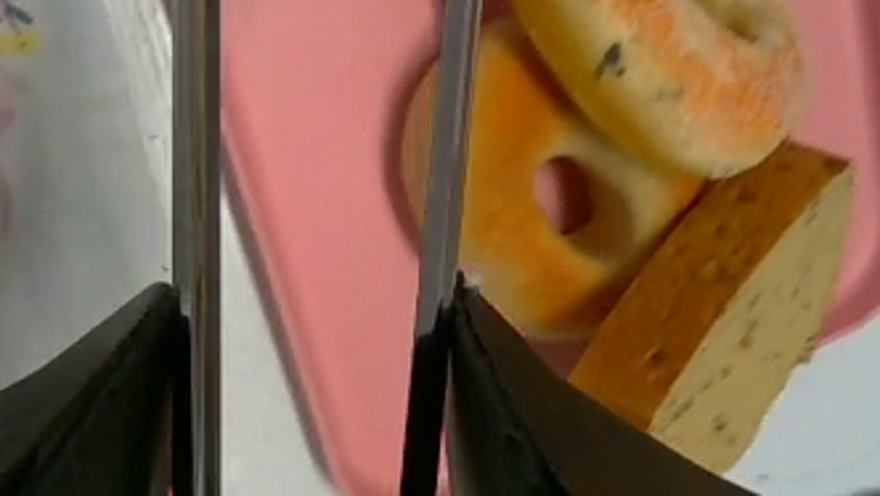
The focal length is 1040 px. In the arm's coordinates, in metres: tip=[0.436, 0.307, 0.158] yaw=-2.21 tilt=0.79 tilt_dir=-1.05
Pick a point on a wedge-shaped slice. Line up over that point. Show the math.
Wedge-shaped slice: at (714, 311)
Where the gripper would land: (142, 168)
Error right in the picture ~ 0.129 m
Error up in the picture ~ -0.033 m
Picture right, in the arm's axes = (cos(yaw), sin(yaw)) = (cos(-2.21), sin(-2.21)) = (-0.597, -0.803)
Picture up, in the arm's axes = (-sin(yaw), cos(yaw)) = (0.803, -0.597)
Move = error right * picture right + error up * picture up = 0.129 * (-0.597, -0.803) + (-0.033) * (0.803, -0.597) = (-0.104, -0.084) m
Goal = tip + move = (0.436, 0.307) + (-0.104, -0.084) = (0.332, 0.223) m
Distance to move = sqrt((-0.104)**2 + (-0.084)**2) = 0.134 m
Lined up before the move (within 0.02 m)? 0.134 >= 0.02, so no
